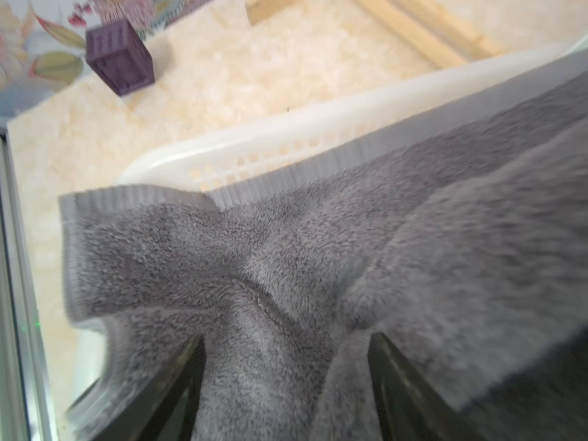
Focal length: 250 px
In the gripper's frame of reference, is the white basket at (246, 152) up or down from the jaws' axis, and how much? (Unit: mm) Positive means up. 49
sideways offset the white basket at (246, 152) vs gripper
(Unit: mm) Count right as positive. -27
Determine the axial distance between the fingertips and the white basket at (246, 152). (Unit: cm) 9.5
